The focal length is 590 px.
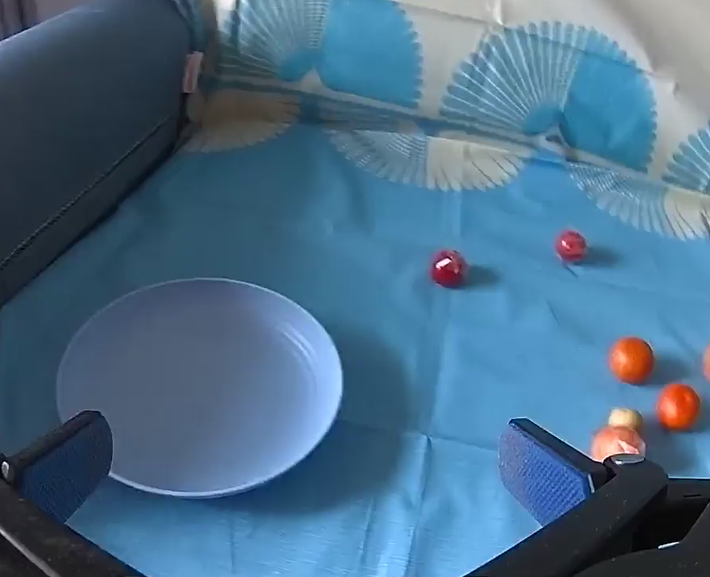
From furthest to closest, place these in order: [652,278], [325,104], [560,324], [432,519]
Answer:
[325,104], [652,278], [560,324], [432,519]

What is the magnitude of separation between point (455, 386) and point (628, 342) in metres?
0.150

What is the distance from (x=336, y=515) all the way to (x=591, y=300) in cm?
31.6

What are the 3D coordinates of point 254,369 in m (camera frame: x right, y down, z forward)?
(-0.072, 0.058, 0.423)

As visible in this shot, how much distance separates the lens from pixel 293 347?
43.6 centimetres

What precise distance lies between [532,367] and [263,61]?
19.40 inches

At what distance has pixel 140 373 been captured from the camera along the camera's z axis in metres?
0.404

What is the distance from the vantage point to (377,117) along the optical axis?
712mm

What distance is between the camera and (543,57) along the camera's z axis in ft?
2.104

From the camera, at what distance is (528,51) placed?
642 millimetres

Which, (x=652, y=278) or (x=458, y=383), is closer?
(x=458, y=383)

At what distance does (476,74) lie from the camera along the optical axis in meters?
0.665

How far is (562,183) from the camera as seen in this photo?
66.4 centimetres

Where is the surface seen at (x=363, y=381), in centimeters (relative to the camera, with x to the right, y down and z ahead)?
(0.6, 6.8, 43.6)

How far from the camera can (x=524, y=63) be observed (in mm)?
649

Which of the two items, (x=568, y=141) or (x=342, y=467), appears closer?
(x=342, y=467)

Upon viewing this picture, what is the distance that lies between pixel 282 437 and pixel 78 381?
0.146m

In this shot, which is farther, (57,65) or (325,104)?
(325,104)

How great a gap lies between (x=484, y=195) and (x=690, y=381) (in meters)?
0.301

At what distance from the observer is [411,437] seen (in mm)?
400

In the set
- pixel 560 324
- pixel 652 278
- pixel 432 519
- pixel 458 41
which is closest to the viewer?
pixel 432 519

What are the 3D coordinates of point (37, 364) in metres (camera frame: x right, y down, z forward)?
(-0.236, 0.058, 0.400)

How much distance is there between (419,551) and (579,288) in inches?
12.15
